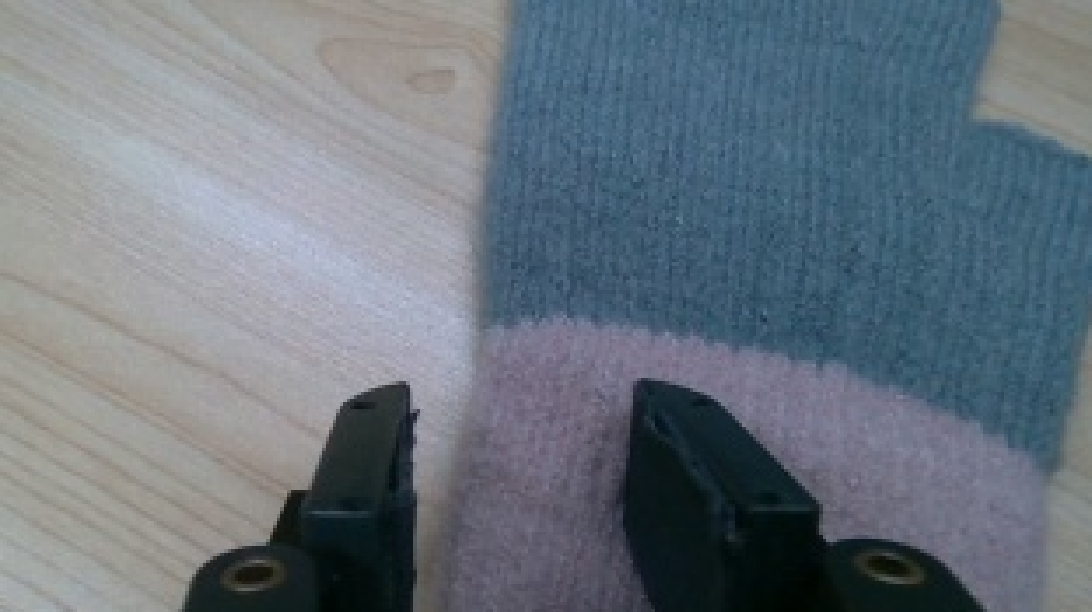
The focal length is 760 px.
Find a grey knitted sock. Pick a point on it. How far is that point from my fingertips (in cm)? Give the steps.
Where the fingertips would meet: pixel (517, 435), depth ≈ 11.2 cm
Grey knitted sock: pixel (817, 250), depth ≈ 13.1 cm
Ahead = object depth − fingertip depth = 13.1 − 11.2 = 1.9 cm
Right of the fingertips ≈ 5.4 cm
Down from the fingertips ≈ -3.1 cm
Distance = √(ahead² + right² + down²) = √(1.9² + 5.4² + (-3.1)²) = 6.5 cm
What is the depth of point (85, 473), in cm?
12.2
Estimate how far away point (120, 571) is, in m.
0.117
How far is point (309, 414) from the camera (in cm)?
12.6
